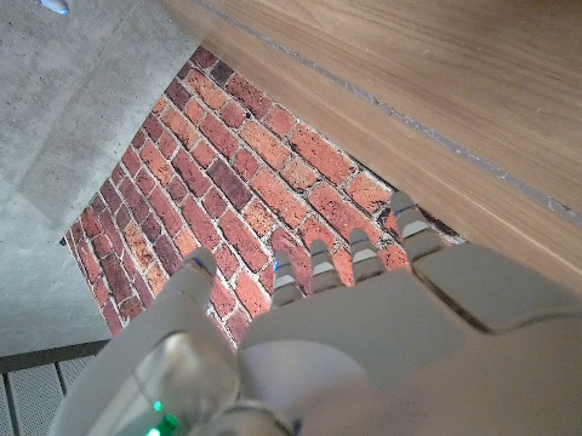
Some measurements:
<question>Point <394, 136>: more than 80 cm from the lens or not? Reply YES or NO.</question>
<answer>NO</answer>
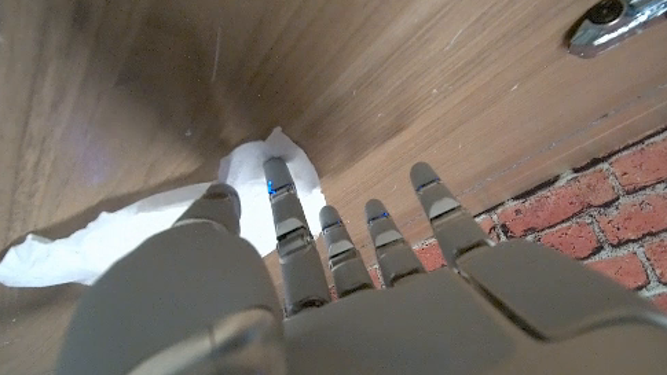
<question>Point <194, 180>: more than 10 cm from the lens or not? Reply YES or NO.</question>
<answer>YES</answer>
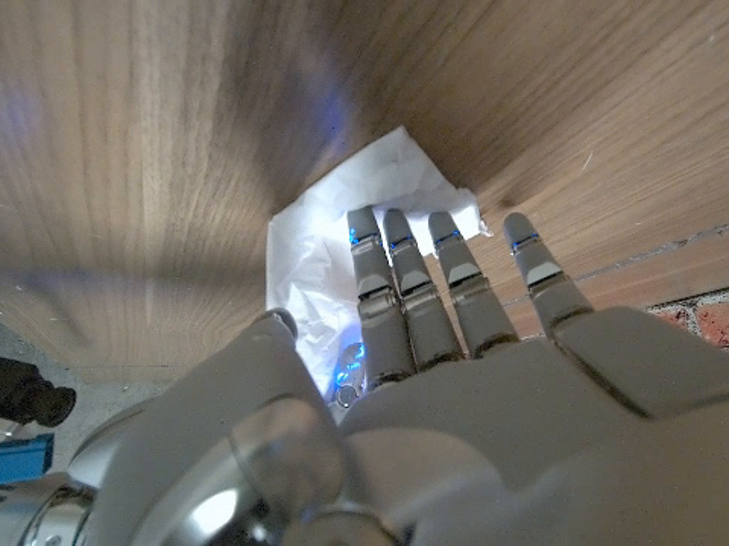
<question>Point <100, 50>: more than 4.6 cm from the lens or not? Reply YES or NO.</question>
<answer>YES</answer>
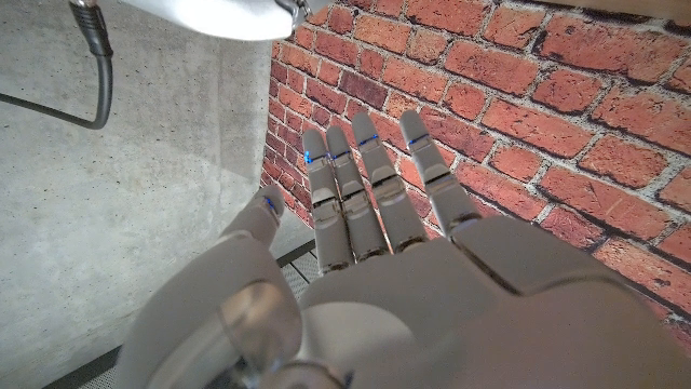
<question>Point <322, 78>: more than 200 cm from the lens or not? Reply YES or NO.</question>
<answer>NO</answer>
